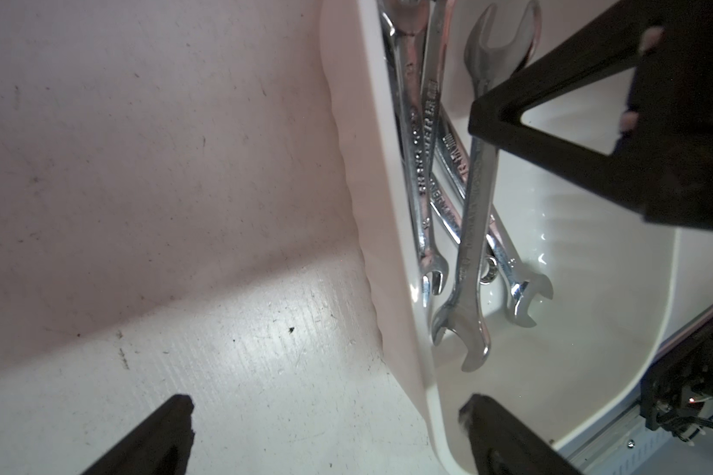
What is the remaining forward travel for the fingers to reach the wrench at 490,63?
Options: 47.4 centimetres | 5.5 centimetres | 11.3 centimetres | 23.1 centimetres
11.3 centimetres
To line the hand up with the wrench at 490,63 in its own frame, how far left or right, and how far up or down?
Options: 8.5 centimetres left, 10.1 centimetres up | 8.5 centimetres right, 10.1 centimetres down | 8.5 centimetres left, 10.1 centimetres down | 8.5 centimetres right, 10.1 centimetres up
8.5 centimetres right, 10.1 centimetres up
